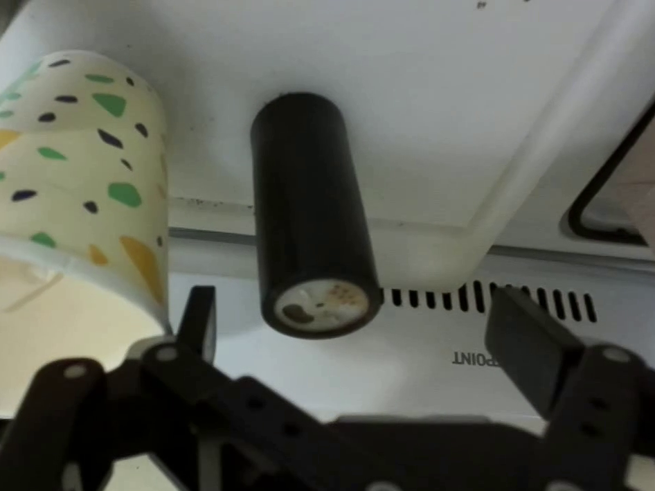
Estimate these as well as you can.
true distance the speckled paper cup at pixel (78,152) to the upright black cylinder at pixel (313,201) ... 2.9 inches
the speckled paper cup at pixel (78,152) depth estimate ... 5.7 inches
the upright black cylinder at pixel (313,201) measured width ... 1.5 inches
